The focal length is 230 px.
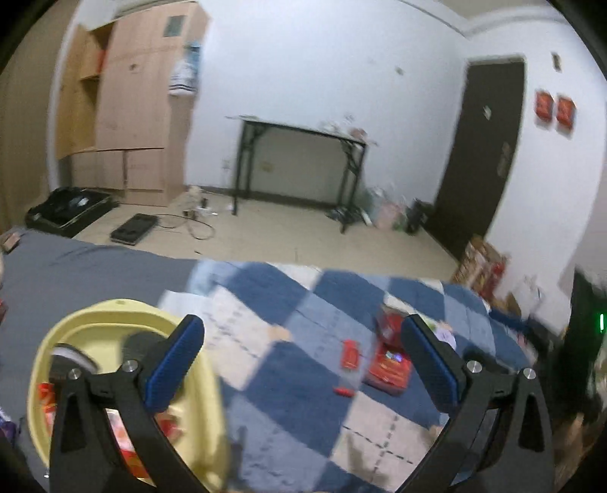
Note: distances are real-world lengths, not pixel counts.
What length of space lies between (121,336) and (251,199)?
5.799ft

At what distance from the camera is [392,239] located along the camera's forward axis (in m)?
1.784

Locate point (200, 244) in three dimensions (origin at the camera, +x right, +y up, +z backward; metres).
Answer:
(-0.562, 0.043, -1.225)

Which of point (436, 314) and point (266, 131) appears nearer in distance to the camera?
point (436, 314)

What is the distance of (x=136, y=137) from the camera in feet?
3.894

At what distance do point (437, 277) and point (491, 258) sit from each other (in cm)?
47.9

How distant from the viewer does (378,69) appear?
1.394 meters

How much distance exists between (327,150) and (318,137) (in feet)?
0.432

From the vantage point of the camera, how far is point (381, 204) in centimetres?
182.4

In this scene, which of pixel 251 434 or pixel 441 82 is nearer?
pixel 251 434

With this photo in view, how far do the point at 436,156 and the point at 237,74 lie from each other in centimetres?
187.2

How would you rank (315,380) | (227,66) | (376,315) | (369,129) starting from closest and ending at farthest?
(315,380) → (376,315) → (227,66) → (369,129)

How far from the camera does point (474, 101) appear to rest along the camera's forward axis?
1350 millimetres

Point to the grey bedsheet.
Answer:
(95,266)

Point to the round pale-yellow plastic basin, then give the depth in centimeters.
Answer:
[114,315], 21.5 centimeters

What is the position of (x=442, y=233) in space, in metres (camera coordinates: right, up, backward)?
(1.307, 0.173, -1.894)

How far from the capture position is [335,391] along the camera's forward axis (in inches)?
9.19

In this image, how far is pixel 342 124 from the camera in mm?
1498

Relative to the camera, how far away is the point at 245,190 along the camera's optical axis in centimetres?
186.9
